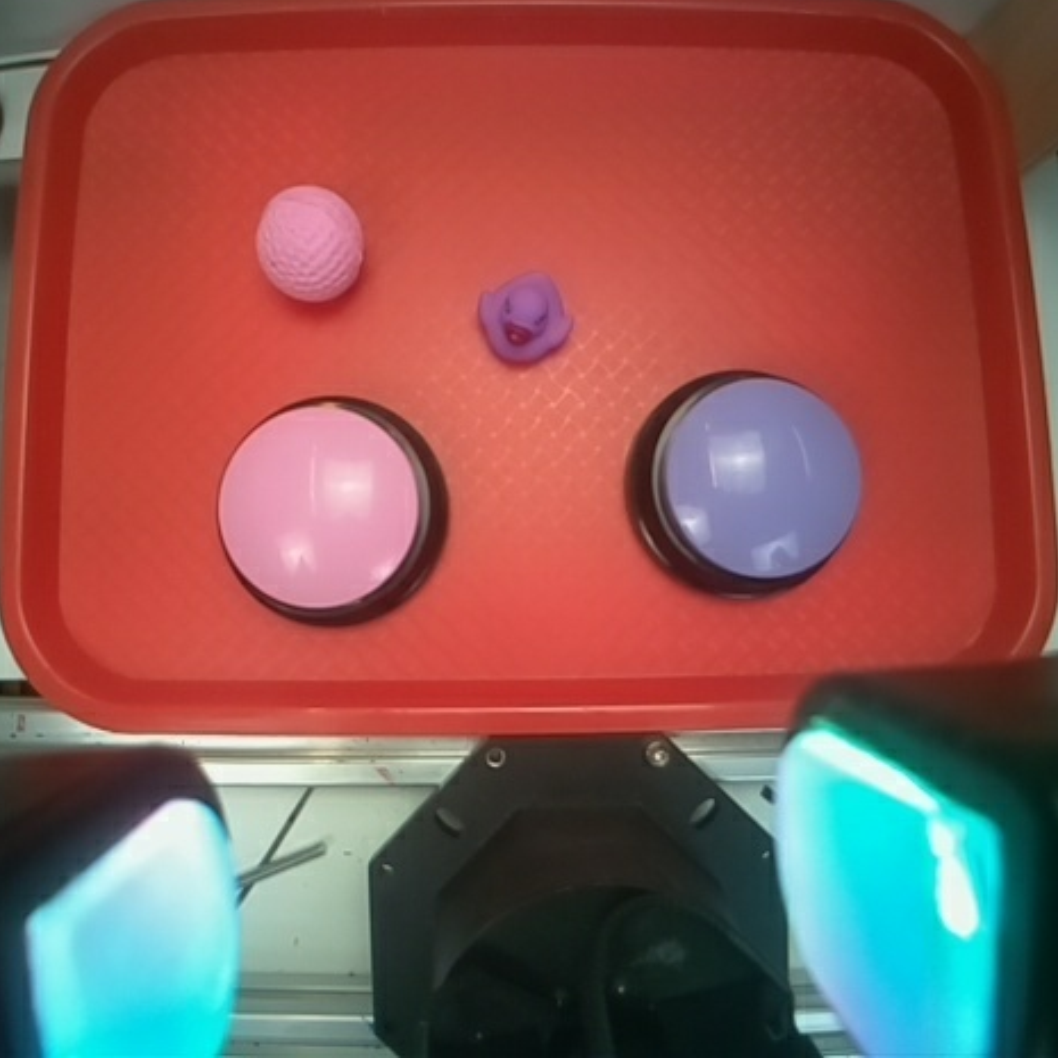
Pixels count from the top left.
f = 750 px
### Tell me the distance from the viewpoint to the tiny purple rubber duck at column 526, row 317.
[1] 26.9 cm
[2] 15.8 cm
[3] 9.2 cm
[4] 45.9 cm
1

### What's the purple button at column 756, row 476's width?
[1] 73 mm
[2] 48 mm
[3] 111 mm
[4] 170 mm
1

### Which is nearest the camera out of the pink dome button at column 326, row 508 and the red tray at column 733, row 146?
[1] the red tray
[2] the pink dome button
2

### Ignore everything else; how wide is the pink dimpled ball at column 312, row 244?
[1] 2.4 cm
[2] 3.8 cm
2

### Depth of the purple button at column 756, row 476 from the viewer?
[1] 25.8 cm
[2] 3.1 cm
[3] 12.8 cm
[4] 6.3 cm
1

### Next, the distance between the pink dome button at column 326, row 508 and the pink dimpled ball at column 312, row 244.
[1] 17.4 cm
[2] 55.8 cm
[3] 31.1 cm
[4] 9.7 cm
4

